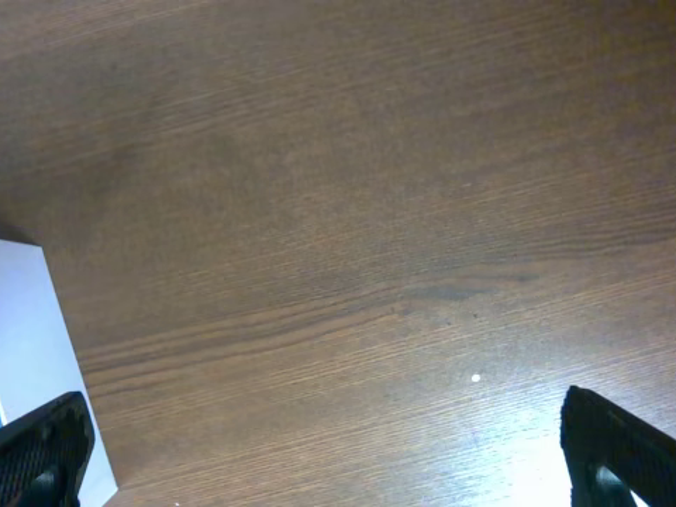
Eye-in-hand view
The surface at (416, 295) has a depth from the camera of 34.3 centimetres.
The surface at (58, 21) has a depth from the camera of 34.6 centimetres.
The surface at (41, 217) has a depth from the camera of 33.2 centimetres.
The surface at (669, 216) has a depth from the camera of 35.9 centimetres.
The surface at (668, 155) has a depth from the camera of 36.3 centimetres.
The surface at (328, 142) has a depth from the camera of 34.9 centimetres.
